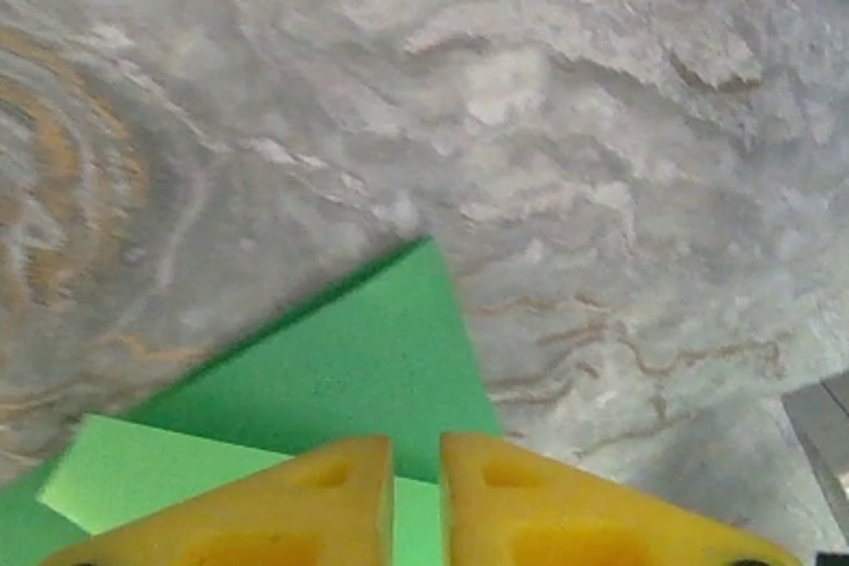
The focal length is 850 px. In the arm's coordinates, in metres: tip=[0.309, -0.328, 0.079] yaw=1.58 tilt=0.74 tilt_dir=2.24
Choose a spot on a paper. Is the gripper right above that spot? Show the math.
Paper: at (123, 472)
Where the gripper would land: (198, 362)
Gap right in the image ≈ -0.014 m
Gap up in the image ≈ -0.015 m
Image right, in the arm's axes = (cos(yaw), sin(yaw)) = (cos(1.58), sin(1.58)) = (-0.009, 1.000)
Image up, in the arm's axes = (-sin(yaw), cos(yaw)) = (-1.000, -0.009)
Move = gap right * image right + gap up * image up = -0.014 * (-0.009, 1.000) + (-0.015) * (-1.000, -0.009) = (0.015, -0.014) m
Goal = tip + move = (0.309, -0.328) + (0.015, -0.014) = (0.324, -0.342) m
Distance to move = sqrt(0.015^2 + (-0.014)^2) = 0.021 m
Lined up (within 0.02 m)? 0.021 >= 0.02, so no
